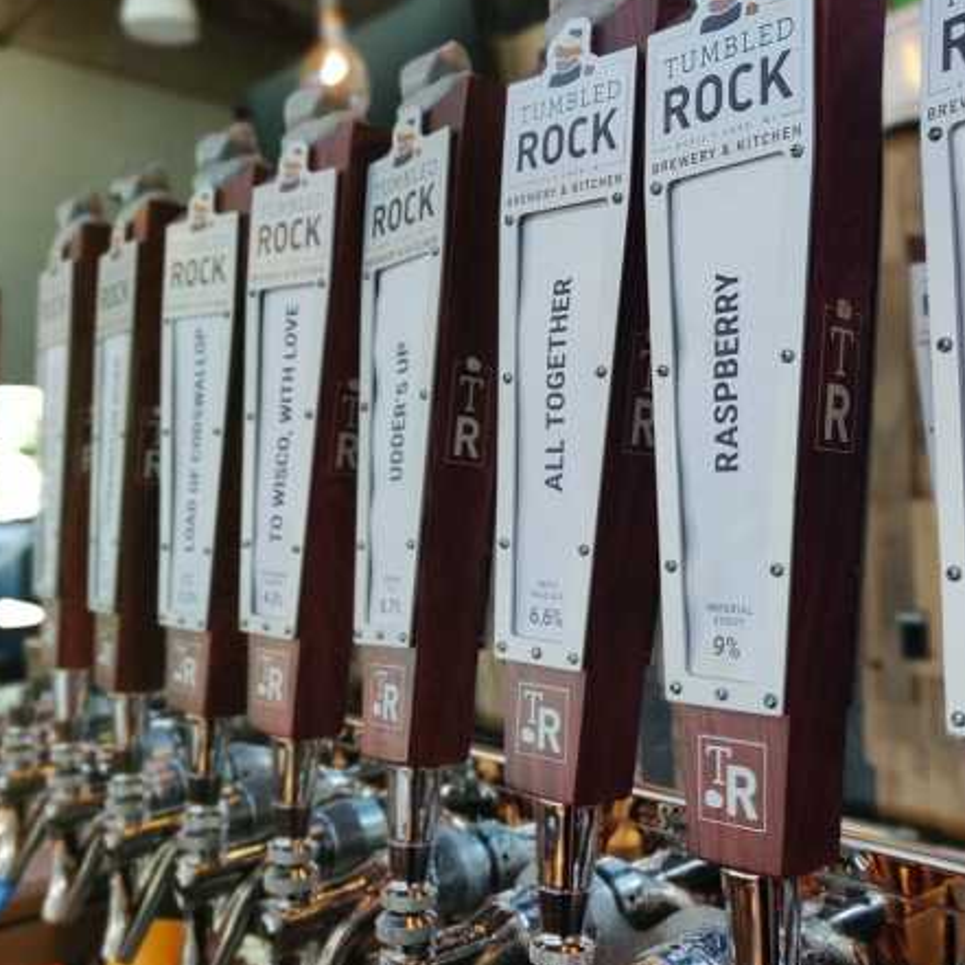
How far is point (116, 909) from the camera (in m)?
0.95
